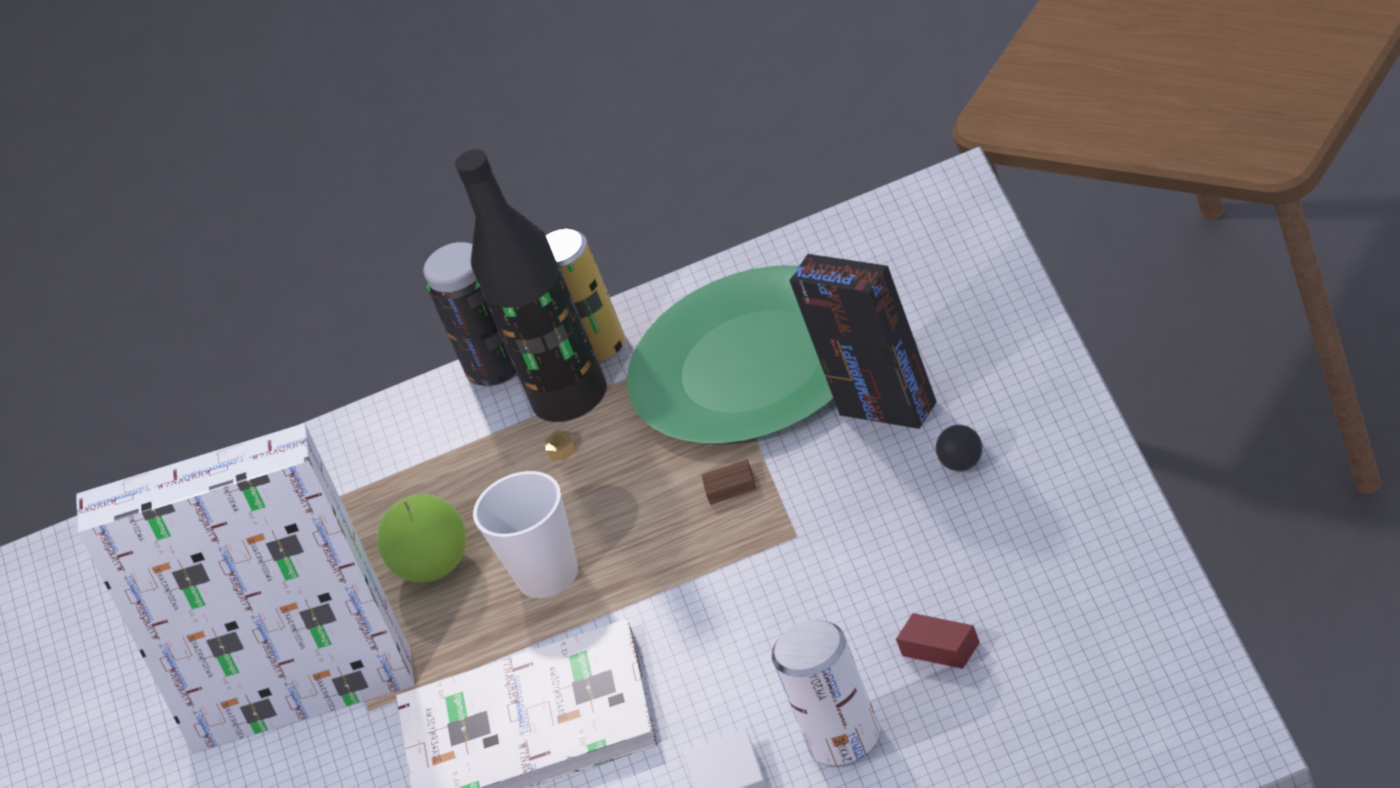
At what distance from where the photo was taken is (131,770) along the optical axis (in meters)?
4.843

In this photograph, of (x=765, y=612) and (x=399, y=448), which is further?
(x=399, y=448)

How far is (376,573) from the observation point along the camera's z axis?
4943 mm

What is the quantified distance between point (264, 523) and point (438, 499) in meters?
0.266

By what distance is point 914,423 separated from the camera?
4.867 m

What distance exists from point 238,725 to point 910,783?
66.3 centimetres

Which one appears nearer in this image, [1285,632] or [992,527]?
[992,527]

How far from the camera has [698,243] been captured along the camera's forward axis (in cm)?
649.5

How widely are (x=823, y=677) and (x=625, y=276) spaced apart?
6.656ft

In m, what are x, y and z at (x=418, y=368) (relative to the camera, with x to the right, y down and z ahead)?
(-0.345, -0.031, 6.475)

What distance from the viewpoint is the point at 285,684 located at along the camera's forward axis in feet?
15.727

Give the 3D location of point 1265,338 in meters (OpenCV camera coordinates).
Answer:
(0.649, -0.064, 6.069)

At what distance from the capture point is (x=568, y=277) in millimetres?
4996

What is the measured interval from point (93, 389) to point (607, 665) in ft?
6.671

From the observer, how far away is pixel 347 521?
4.728 metres

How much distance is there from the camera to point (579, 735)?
4.676 m
